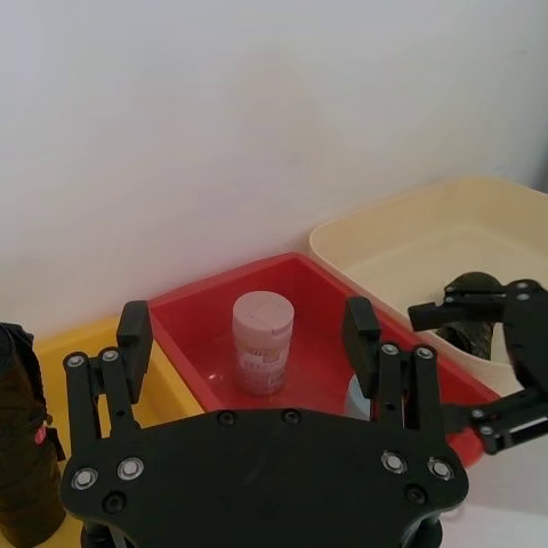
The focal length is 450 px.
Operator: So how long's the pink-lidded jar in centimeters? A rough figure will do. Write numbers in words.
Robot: Nine centimetres.
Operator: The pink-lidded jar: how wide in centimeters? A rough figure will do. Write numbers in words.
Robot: Four centimetres.
